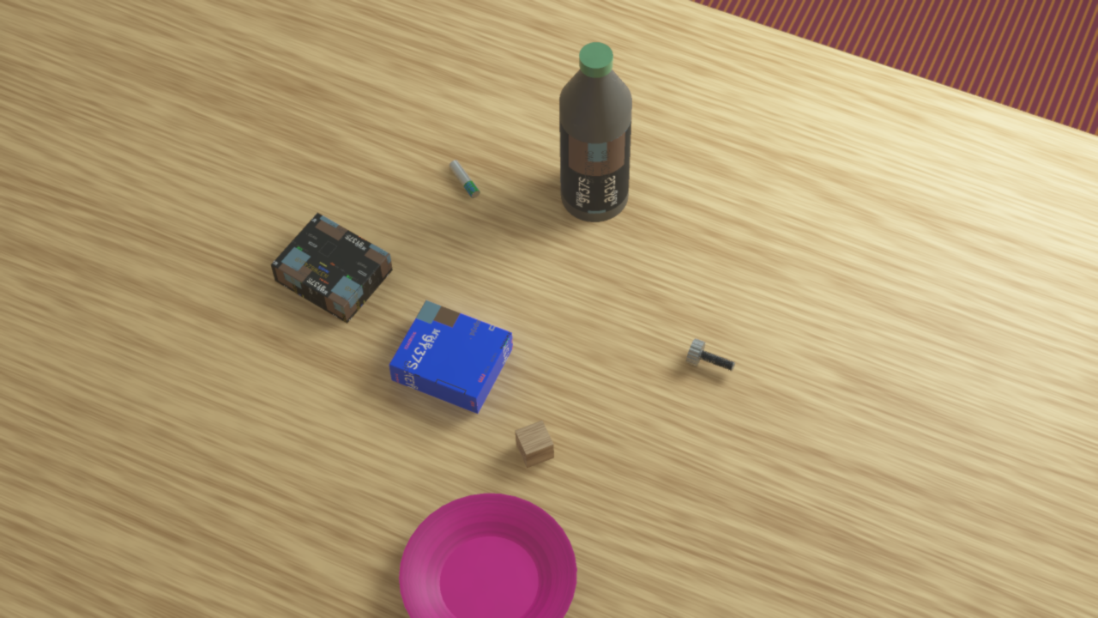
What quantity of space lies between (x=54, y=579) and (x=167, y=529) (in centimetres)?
10.4

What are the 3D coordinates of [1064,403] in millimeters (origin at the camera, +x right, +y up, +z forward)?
(465, -86, 1614)

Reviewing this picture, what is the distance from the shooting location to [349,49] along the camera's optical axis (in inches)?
72.74

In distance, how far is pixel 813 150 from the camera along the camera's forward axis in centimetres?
176.9

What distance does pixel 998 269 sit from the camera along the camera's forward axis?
5.550ft

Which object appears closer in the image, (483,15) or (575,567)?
(575,567)

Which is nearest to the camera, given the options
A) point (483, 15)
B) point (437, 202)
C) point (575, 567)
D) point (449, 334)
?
point (575, 567)

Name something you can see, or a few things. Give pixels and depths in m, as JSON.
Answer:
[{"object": "cube", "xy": [534, 444], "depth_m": 1.572}, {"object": "box", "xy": [451, 356], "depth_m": 1.617}]

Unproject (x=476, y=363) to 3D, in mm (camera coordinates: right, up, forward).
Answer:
(-65, -49, 1612)

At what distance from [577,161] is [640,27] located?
26.6cm

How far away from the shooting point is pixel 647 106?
5.913ft

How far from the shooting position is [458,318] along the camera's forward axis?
64.50 inches

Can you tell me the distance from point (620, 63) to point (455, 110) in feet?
0.58

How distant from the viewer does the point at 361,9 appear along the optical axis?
6.154 ft

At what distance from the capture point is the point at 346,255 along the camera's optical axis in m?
1.68

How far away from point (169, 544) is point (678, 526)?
444 millimetres

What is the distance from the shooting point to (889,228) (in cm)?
171.9

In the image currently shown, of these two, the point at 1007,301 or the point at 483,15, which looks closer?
the point at 1007,301
